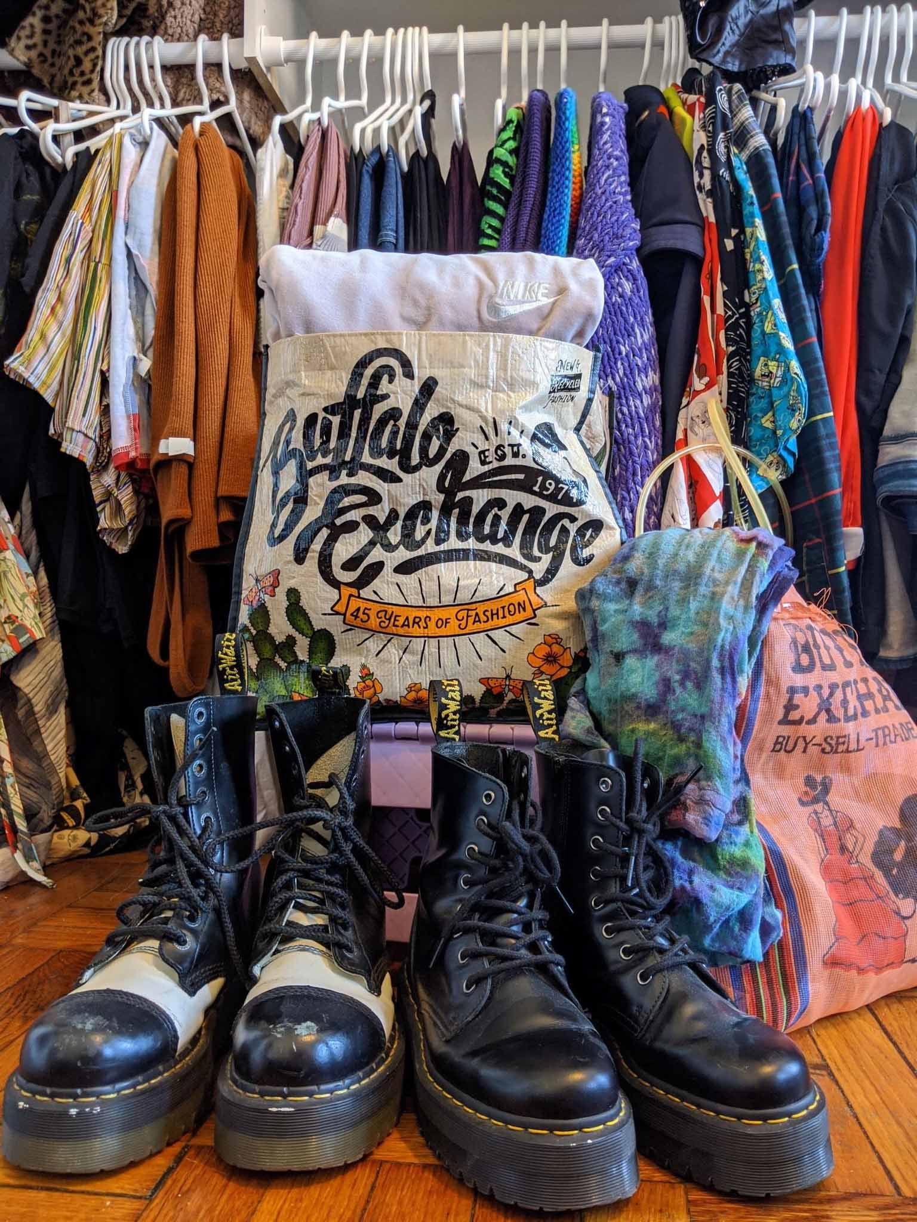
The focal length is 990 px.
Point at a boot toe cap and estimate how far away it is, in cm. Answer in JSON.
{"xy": [97, 1041], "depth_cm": 56.6}
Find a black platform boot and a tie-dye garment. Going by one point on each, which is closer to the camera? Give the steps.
Black platform boot: at (317, 963), depth ~ 63.5 cm
Tie-dye garment: at (689, 707), depth ~ 74.6 cm
Comparison: 63.5 < 74.6
Closer to the camera: black platform boot
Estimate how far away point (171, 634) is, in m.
1.053
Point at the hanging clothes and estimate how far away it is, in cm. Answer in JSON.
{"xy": [202, 397], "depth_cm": 102.0}
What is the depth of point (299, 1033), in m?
0.572
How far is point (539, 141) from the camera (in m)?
1.050
